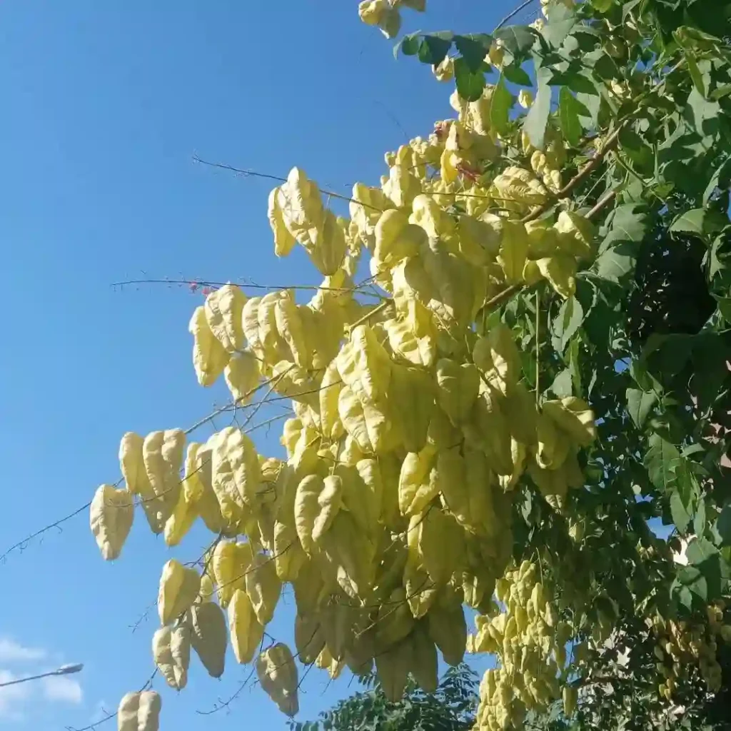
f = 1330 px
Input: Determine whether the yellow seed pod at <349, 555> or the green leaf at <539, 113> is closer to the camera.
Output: The yellow seed pod.
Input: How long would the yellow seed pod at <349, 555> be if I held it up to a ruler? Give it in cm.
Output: Around 4.6 centimeters.
